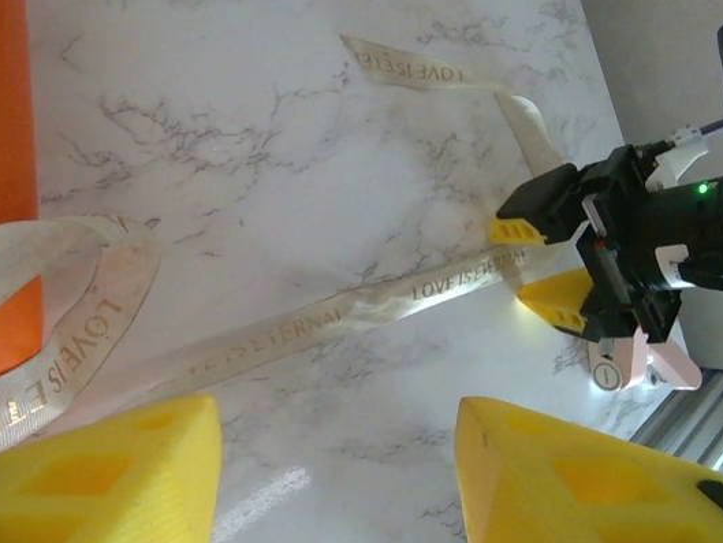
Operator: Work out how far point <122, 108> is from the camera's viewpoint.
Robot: 0.249 m.
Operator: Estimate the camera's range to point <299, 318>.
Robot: 0.297 m.
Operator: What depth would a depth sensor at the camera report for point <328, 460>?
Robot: 0.303 m.
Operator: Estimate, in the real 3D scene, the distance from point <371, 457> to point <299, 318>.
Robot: 0.096 m.
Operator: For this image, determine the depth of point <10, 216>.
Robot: 0.166 m.
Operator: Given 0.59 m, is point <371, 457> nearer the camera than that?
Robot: Yep.
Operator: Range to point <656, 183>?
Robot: 0.314 m.
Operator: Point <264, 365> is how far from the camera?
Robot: 0.284 m.
